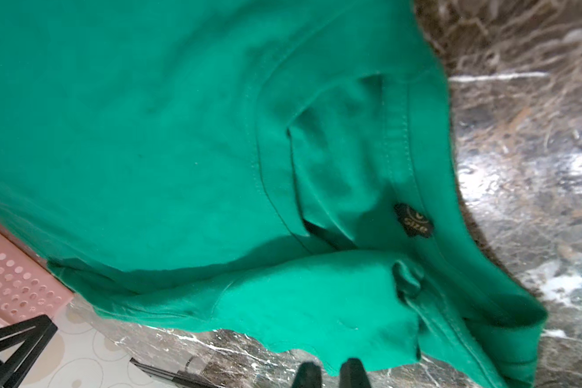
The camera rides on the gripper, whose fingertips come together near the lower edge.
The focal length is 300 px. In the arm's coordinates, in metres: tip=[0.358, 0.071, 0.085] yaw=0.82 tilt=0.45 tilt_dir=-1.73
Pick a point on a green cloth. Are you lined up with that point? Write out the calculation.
Green cloth: pixel (184, 106)
Spot straight below the gripper: (385, 227)
Gap right in the image ≈ -0.107 m
Gap up in the image ≈ 0.038 m
Image right, in the arm's axes = (cos(yaw), sin(yaw)) = (cos(0.82), sin(0.82)) = (0.682, 0.731)
Image up, in the arm's axes = (-sin(yaw), cos(yaw)) = (-0.731, 0.682)
Move = gap right · image right + gap up · image up = -0.107 · (0.682, 0.731) + 0.038 · (-0.731, 0.682) = (-0.101, -0.052) m
Goal = tip + move = (0.358, 0.071) + (-0.101, -0.052) = (0.257, 0.019) m
Distance to move = √((-0.101)² + (-0.052)²) = 0.114 m
Lined up (within 0.02 m)? 0.114 ≥ 0.02, so no
